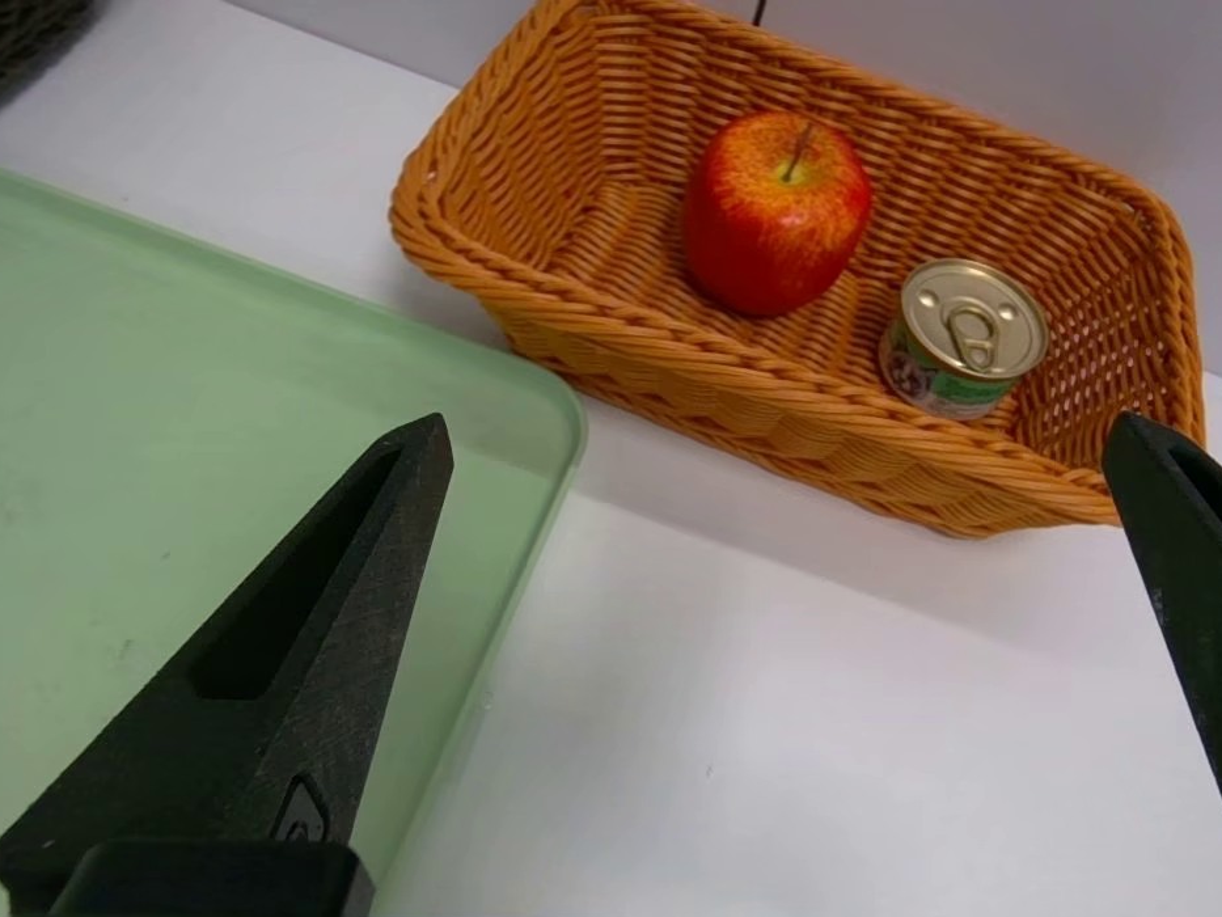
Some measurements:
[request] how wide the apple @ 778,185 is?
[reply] about 0.073 m
